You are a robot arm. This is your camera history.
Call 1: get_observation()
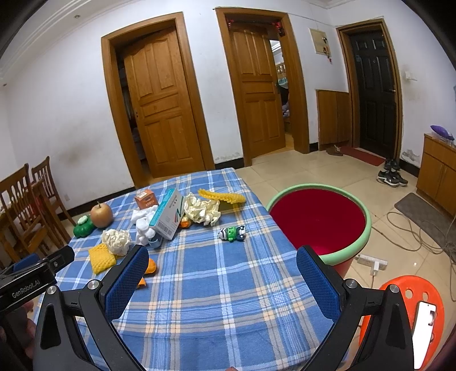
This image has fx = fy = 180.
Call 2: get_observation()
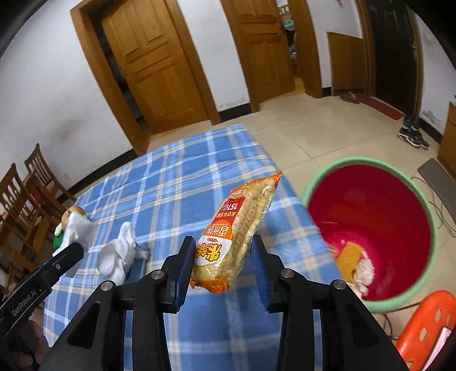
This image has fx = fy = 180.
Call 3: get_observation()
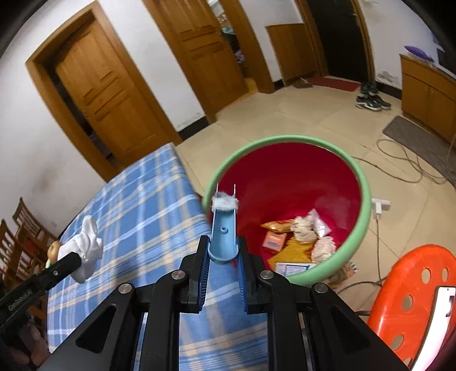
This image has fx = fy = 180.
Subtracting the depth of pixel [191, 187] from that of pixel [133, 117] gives 138.1 cm.
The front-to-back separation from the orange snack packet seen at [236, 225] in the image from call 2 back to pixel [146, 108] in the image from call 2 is 167.0 cm.
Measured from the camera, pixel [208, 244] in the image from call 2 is 11.8 cm away.
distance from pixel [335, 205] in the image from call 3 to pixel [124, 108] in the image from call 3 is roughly 208.3 cm
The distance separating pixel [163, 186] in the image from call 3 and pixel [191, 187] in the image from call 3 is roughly 6.6 cm.
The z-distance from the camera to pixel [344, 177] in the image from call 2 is 25.4 cm.
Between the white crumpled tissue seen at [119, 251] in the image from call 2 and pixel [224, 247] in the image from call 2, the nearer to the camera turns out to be pixel [224, 247] in the image from call 2.
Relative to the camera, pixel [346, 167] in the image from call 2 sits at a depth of 24.3 cm.
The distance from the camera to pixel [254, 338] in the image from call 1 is 14.4 cm.
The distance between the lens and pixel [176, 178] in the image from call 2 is 30.8 cm.
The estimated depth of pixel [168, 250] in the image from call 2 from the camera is 21.2 cm.
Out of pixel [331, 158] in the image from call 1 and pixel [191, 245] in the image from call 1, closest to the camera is pixel [191, 245] in the image from call 1.
